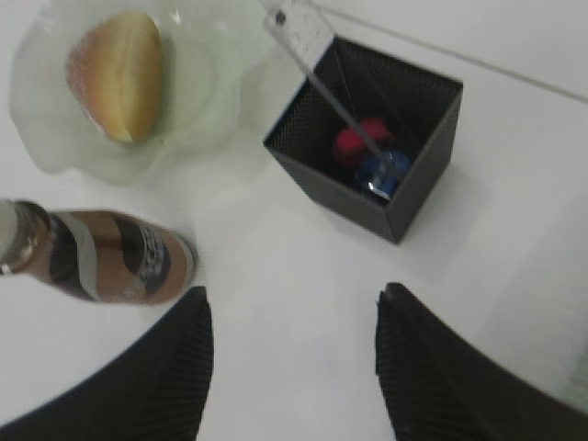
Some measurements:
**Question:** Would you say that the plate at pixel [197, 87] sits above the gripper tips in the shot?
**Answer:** yes

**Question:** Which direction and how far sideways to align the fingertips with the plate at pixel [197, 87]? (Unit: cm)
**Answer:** left 7.3 cm

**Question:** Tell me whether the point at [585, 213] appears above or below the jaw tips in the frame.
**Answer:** above

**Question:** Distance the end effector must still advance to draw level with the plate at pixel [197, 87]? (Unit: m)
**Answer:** 0.288 m

